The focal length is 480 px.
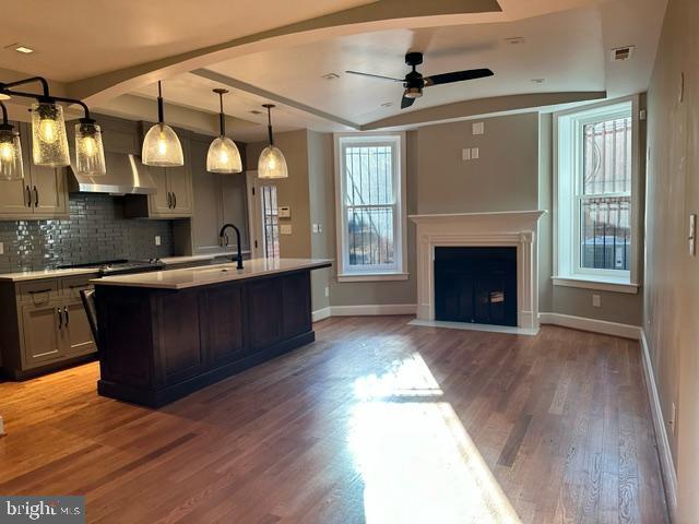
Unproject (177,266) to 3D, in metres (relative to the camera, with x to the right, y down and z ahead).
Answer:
(-2.04, 0.06, 5.69)

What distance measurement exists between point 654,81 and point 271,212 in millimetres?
4842

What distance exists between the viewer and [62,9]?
258 centimetres

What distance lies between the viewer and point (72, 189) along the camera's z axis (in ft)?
15.9

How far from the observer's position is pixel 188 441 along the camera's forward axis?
2928 millimetres

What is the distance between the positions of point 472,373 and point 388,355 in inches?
35.8

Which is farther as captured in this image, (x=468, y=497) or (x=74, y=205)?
(x=74, y=205)

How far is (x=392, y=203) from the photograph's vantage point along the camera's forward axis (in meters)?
6.56

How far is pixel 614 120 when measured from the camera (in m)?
5.20

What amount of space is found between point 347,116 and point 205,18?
3239mm

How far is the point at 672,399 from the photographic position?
233 cm

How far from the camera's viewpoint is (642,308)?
15.8ft

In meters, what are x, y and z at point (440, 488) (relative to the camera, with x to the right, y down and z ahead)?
(0.45, 1.11, 2.35)

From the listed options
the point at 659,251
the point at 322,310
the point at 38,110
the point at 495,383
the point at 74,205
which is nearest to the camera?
the point at 38,110

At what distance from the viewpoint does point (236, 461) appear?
2.67m

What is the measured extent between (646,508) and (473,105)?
449 centimetres

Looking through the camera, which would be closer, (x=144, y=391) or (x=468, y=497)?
(x=468, y=497)

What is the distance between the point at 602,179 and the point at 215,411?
183 inches

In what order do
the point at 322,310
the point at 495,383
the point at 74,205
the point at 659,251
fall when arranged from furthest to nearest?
the point at 322,310 → the point at 74,205 → the point at 495,383 → the point at 659,251

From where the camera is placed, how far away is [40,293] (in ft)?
14.3

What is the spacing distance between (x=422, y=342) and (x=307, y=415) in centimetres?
216

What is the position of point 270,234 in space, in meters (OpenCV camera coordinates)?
(-1.16, -0.41, 7.02)

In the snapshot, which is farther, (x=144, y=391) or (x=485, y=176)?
(x=485, y=176)
